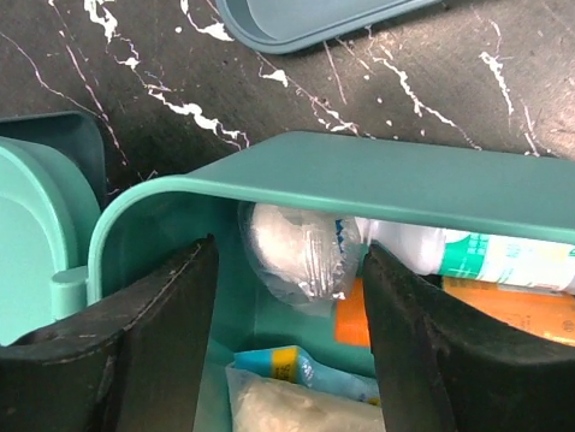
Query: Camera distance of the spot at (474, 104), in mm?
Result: 192
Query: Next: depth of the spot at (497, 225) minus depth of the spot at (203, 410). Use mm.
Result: -103
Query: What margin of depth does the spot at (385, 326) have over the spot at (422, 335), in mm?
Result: 34
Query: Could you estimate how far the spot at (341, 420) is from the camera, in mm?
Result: 199
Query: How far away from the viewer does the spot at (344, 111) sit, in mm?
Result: 205
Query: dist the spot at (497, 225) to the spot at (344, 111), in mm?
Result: 129
